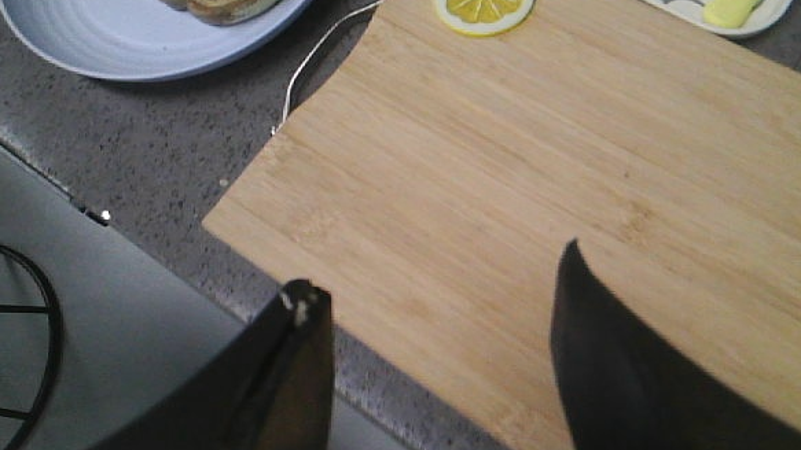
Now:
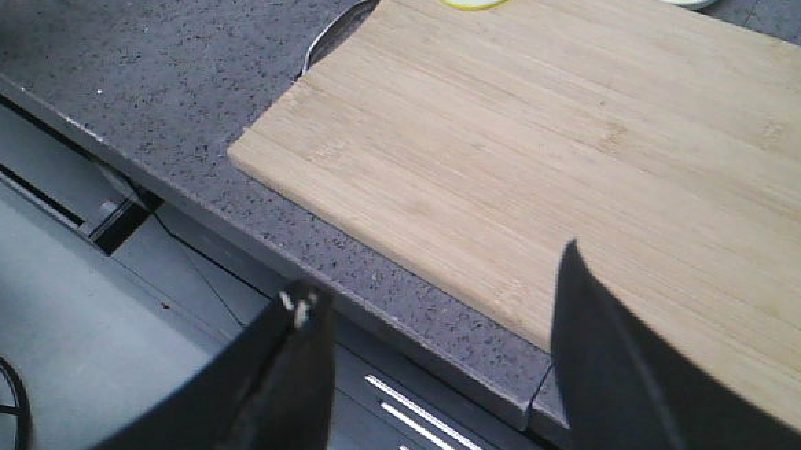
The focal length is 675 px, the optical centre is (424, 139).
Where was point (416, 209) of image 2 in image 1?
[411, 308]
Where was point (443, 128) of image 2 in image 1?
[442, 201]
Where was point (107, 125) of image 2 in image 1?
[75, 172]
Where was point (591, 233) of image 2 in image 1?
hidden
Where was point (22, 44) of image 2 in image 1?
out of view
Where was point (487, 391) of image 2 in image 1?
out of view
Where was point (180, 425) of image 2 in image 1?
on the gripper
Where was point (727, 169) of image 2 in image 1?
[764, 273]
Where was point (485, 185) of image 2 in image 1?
[488, 281]
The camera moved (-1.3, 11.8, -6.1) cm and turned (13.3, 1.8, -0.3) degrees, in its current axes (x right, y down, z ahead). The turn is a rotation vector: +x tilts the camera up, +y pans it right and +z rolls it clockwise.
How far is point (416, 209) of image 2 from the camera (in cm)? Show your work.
Match in image 1: (411, 308)
Lens distortion: small
With the camera's turn undone = (411, 308) rotated by (-13.3, -1.8, 0.3) degrees = (386, 488)
Parallax in y = 488 − 209 = 279 px
Pixels from centre = 488 − 139 = 349 px
Depth = (focal length × move down − pixels from centre × move ahead) ÷ parallax = (675 × 11.8 − 349 × (-6.1)) ÷ 279 = (7965 − (-2128.9)) ÷ 279 = 10093.9 ÷ 279 = 36.2 cm
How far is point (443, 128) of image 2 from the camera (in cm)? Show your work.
Match in image 1: (442, 201)
Lens distortion: small
With the camera's turn undone = (442, 201) rotated by (-13.3, -1.8, 0.3) degrees = (420, 365)
Parallax in y = 365 − 128 = 237 px
Pixels from centre = 365 − 139 = 226 px
Depth = (focal length × move down − pixels from centre × move ahead) ÷ parallax = (675 × 11.8 − 226 × (-6.1)) ÷ 237 = (7965 − (-1378.6)) ÷ 237 = 9343.6 ÷ 237 = 39.4 cm
